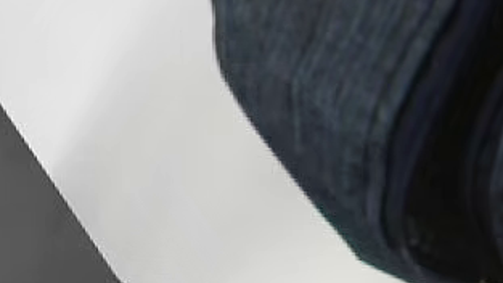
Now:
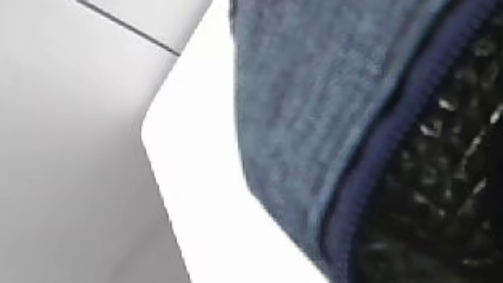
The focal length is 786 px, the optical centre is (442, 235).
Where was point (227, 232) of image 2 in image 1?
[84, 124]
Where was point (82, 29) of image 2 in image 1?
out of view
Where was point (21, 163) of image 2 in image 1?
out of view
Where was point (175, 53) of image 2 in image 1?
out of view
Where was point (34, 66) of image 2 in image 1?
out of view
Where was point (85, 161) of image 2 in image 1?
out of view
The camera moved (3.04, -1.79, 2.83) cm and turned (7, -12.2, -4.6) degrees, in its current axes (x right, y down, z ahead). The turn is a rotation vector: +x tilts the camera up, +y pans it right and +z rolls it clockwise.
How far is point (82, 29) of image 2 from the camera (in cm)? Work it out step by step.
In image 1: out of view, so can't triangulate
Estimated depth: about 71.2 cm
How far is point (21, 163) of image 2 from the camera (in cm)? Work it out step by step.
In image 1: out of view, so can't triangulate
Estimated depth: about 72.6 cm
